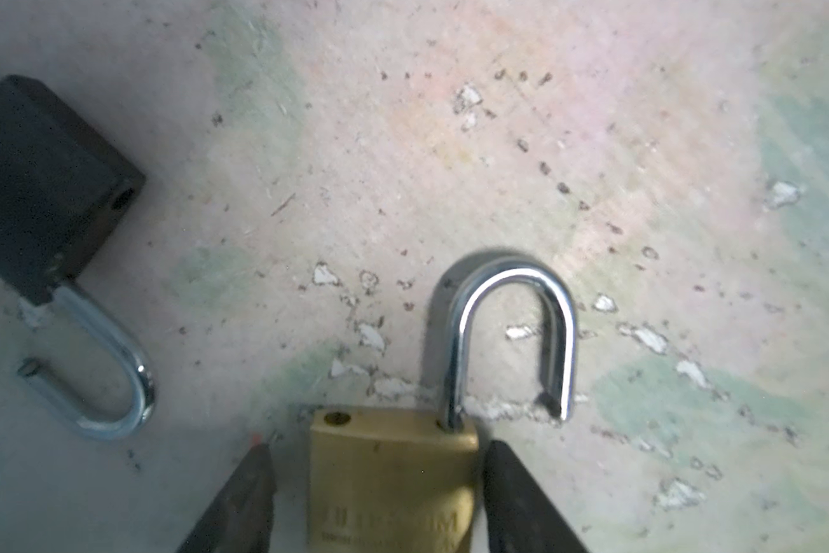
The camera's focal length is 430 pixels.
Swinging the camera to the right, is the black padlock at <30, 189> lost from view earlier or later than the middle of the current shot? -> Earlier.
If the black padlock at <30, 189> were pushed sideways toward the image's nearest edge, would it go left or right? -> Left.
If pixels are streamed from the bottom row upward, does the black padlock at <30, 189> arrive after the brass padlock at <395, 464>? -> Yes.
